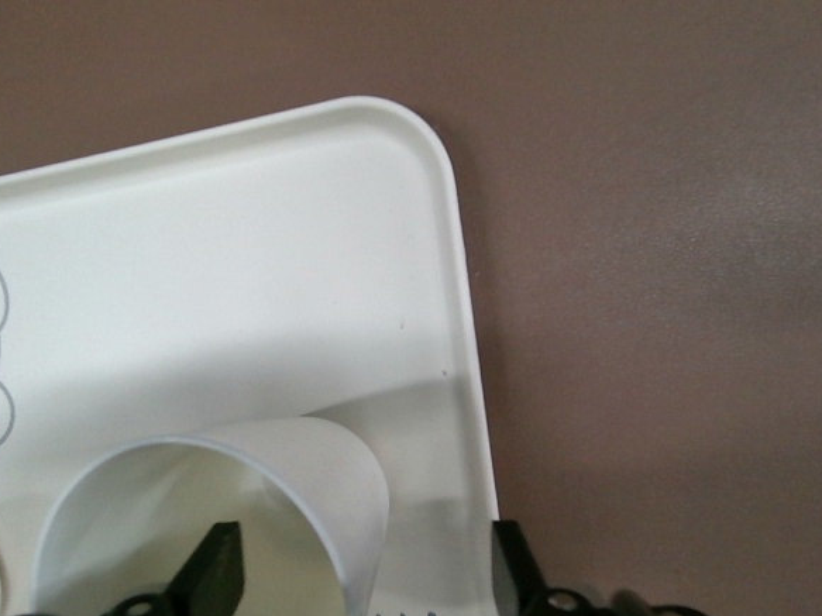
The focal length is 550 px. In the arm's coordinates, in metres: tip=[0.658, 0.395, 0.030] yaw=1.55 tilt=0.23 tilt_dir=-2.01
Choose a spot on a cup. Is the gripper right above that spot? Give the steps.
Cup: pixel (326, 487)
Where the gripper would land: (375, 521)
Gap right in the image ≈ 0.000 m
Gap up in the image ≈ 0.024 m
Image right, in the arm's axes = (cos(yaw), sin(yaw)) = (cos(1.55), sin(1.55)) = (0.021, 1.000)
Image up, in the arm's axes = (-sin(yaw), cos(yaw)) = (-1.000, 0.021)
Move = gap right × image right + gap up × image up = 0.000 × (0.021, 1.000) + 0.024 × (-1.000, 0.021) = (-0.024, 0.001) m
Target = tip + move = (0.658, 0.395) + (-0.024, 0.001) = (0.634, 0.396) m
Distance to move = √((-0.024)² + 0.001²) = 0.024 m
Lined up (within 0.02 m)? 0.024 ≥ 0.02, so no
